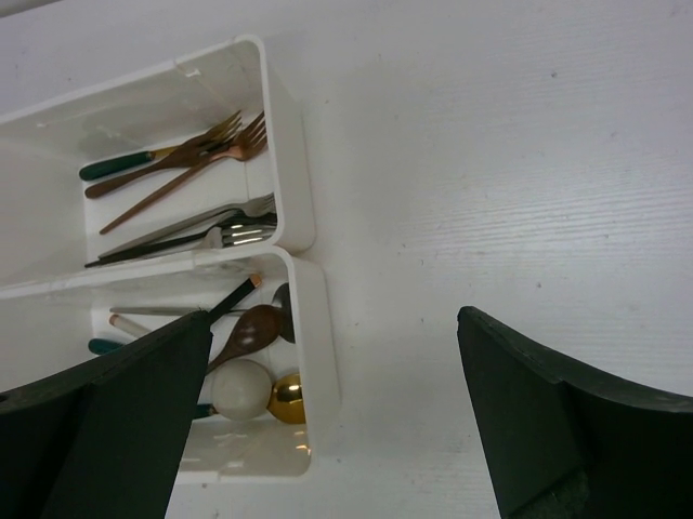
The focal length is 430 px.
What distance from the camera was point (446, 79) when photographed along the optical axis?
0.329 m

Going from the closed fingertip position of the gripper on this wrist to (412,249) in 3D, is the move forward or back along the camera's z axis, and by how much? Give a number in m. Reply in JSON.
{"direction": "forward", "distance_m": 0.181}

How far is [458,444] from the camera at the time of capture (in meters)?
0.312

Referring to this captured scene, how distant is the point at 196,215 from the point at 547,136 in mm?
291

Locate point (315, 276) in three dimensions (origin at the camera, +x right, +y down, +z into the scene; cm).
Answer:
(-2.4, 1.0, 31.2)

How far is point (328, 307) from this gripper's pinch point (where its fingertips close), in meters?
0.199

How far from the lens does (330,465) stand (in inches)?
13.35

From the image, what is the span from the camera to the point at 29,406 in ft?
0.229

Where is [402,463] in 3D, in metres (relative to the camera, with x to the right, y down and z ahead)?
(0.041, 0.153, 0.323)

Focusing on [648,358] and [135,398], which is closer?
[135,398]

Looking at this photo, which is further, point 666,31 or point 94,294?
point 94,294

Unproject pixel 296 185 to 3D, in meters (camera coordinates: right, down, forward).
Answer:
(-0.038, -0.056, 0.309)

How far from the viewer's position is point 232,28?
388mm

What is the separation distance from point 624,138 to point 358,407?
27.3 cm

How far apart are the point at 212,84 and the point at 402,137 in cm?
14.9

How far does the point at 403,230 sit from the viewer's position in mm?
332

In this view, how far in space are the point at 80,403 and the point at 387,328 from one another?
0.268 meters

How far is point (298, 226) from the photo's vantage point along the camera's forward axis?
29.9 centimetres

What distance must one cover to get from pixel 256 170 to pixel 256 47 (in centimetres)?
11.3

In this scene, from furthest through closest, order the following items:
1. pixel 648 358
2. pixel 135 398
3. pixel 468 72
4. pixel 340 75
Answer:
pixel 340 75, pixel 468 72, pixel 648 358, pixel 135 398

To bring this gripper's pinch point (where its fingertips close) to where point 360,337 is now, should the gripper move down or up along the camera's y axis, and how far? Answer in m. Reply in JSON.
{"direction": "down", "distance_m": 0.040}

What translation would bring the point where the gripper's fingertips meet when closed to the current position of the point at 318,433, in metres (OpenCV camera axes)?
(-0.013, 0.085, 0.110)

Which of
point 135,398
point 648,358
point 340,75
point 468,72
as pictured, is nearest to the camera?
point 135,398

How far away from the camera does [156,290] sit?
0.373 meters

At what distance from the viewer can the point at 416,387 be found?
0.323 m

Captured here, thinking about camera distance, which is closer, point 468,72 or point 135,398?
point 135,398

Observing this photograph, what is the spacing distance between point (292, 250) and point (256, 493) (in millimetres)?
213
